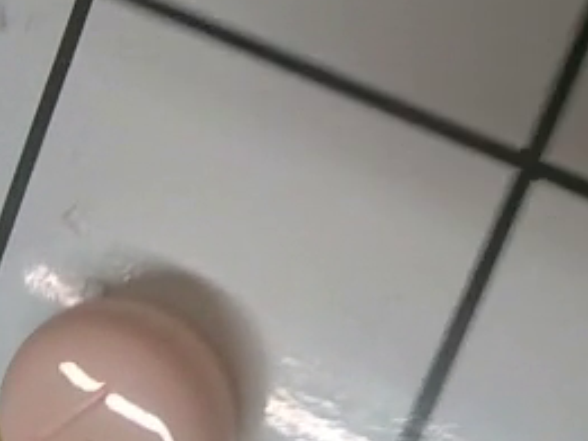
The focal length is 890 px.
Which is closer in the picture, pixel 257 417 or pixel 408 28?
pixel 408 28

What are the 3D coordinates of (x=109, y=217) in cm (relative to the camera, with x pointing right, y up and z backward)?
(-4.0, 0.1, -19.5)

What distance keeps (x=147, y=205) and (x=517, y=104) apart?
0.262ft

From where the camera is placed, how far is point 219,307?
0.191 m

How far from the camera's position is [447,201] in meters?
0.173

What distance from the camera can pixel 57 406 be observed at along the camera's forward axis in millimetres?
184

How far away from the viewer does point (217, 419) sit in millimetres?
181

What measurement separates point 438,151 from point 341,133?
0.065 ft

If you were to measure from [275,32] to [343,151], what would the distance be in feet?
0.091

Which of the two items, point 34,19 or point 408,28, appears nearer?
point 408,28

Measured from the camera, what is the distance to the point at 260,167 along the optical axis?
18.3 centimetres

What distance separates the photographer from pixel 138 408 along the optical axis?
17.9 centimetres

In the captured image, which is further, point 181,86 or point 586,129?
point 181,86

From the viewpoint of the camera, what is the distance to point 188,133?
18.7 cm

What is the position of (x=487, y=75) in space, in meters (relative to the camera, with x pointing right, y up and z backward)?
(0.037, 0.028, -0.167)

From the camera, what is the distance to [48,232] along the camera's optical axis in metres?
0.200

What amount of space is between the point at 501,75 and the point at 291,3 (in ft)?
0.145

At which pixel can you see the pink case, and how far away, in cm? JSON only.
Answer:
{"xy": [118, 415], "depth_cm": 18.0}
